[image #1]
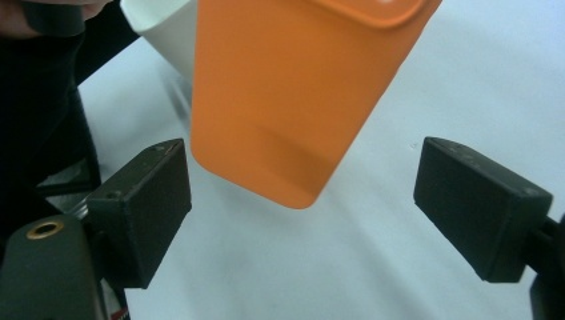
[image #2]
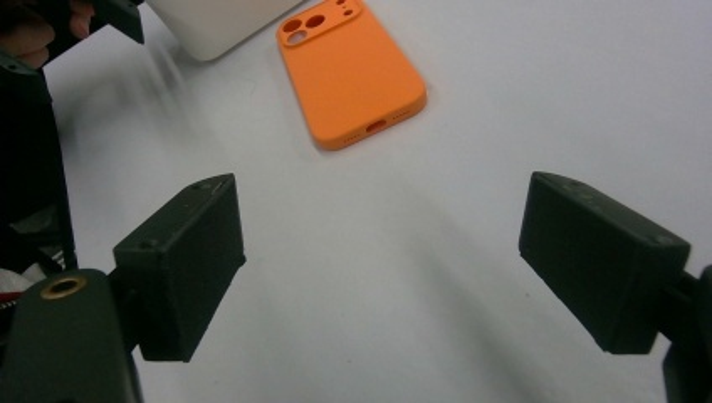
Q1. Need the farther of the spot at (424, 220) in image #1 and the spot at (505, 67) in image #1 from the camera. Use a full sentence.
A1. Between the spot at (424, 220) in image #1 and the spot at (505, 67) in image #1, the more distant from the lens is the spot at (505, 67) in image #1.

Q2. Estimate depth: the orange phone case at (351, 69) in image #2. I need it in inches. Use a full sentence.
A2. The range from the camera to the orange phone case at (351, 69) in image #2 is 10 inches.

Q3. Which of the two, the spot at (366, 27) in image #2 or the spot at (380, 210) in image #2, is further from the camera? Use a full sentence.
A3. In terms of distance to the camera, between the spot at (366, 27) in image #2 and the spot at (380, 210) in image #2 the larger belongs to the spot at (366, 27) in image #2.

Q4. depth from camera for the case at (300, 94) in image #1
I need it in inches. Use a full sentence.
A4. From the lens, the case at (300, 94) in image #1 is about 4 inches away.

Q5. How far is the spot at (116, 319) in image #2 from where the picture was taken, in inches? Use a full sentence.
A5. The spot at (116, 319) in image #2 is at a depth of 2 inches.

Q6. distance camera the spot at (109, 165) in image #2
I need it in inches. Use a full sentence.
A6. The spot at (109, 165) in image #2 appears at a camera distance of 11 inches.

